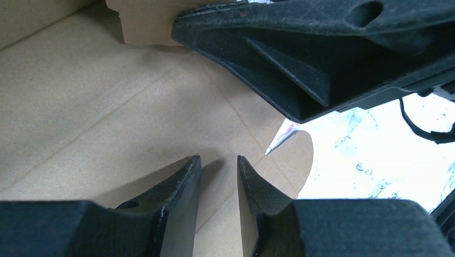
(1) From the wrist camera, does the cardboard at (114, 107) show up left or right of the gripper?
Solution: left
